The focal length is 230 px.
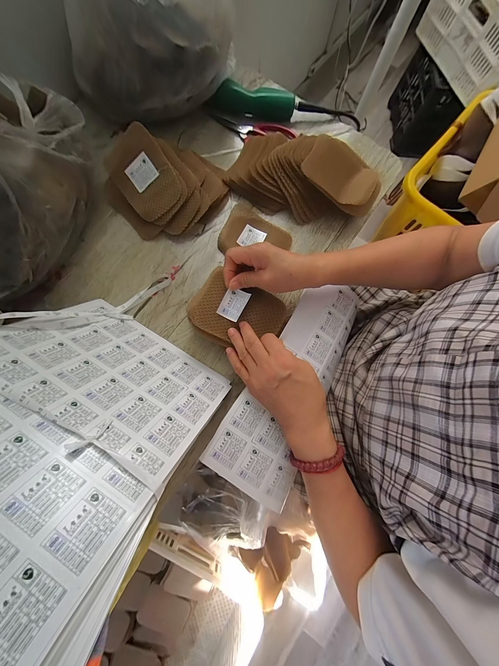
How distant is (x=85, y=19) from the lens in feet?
1.097

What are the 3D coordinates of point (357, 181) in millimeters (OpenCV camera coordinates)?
(186, -259, 396)

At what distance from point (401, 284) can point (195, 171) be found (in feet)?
1.273

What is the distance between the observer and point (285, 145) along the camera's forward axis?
0.396m

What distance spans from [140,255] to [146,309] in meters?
0.098

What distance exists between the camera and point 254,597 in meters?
0.647

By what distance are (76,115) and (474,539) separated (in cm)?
65.2

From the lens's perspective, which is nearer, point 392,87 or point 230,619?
point 230,619

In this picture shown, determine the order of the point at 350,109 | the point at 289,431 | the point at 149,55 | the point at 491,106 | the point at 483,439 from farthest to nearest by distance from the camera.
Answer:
the point at 350,109
the point at 491,106
the point at 149,55
the point at 289,431
the point at 483,439

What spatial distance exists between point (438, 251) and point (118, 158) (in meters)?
0.506

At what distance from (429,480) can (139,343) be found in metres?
0.352

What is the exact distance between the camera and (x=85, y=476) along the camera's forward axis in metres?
0.186

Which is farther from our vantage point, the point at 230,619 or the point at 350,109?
the point at 350,109

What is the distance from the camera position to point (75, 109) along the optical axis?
0.352 meters

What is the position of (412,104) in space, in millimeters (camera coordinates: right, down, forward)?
(796, -1112, 1125)

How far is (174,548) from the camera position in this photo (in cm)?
64.5

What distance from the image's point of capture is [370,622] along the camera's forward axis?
0.654 ft

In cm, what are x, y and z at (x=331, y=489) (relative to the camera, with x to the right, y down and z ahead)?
(8.9, 17.2, 25.3)

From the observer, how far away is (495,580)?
0.129 m

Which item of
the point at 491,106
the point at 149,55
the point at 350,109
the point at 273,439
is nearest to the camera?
the point at 273,439

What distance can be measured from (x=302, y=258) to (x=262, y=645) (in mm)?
1178

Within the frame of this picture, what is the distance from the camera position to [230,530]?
0.599 m
